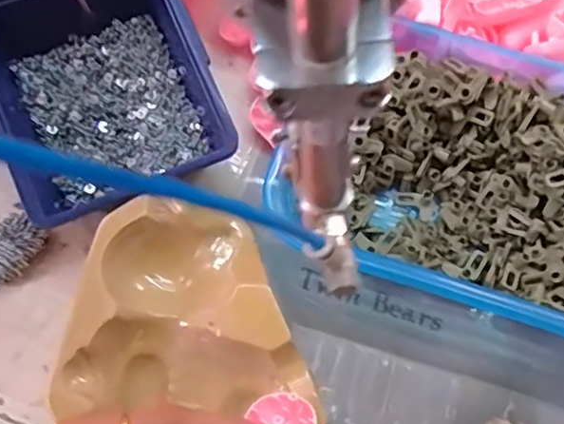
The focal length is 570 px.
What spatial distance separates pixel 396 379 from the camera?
0.379 meters

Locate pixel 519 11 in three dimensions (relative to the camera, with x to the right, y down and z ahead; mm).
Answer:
(175, -146, 427)

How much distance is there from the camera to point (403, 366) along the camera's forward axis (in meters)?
0.383

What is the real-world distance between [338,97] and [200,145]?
1.028 ft

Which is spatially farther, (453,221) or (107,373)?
(453,221)

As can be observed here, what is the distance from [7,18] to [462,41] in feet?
1.039

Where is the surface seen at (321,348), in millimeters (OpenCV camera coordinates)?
(27, 94, 385)

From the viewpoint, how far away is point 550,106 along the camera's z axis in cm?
38.0

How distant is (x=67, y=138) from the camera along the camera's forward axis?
424 millimetres

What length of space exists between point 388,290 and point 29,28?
0.314 metres

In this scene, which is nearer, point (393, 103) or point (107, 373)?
point (107, 373)

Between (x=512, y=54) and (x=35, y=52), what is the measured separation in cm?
34.6

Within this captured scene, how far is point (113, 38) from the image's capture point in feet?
1.421

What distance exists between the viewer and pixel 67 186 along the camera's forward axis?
407 millimetres

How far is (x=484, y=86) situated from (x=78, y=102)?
290mm

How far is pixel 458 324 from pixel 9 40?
37.4cm

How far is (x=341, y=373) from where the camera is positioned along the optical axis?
1.242 feet

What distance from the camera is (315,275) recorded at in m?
0.404

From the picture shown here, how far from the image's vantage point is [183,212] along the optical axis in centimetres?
37.3

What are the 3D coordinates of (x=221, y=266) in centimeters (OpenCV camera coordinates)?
(-4.0, 3.7, 38.0)
